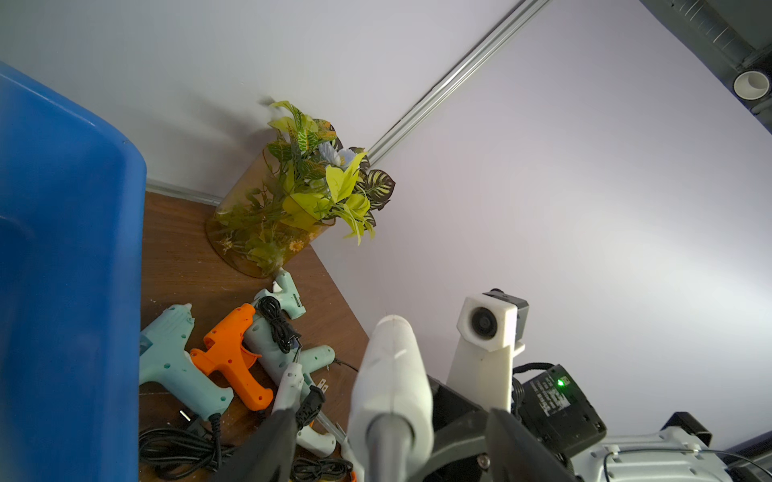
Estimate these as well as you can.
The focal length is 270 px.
Operator: Which gripper side, left or right, should face the orange glue gun at (226, 357) for a sideways push, as the camera sees it?
A) right
B) left
Robot: B
Operator: If the picture stays fixed, which way must the frame move to put the orange glue gun at (226, 357) in the centre, right or left?
A) left
B) right
Robot: A
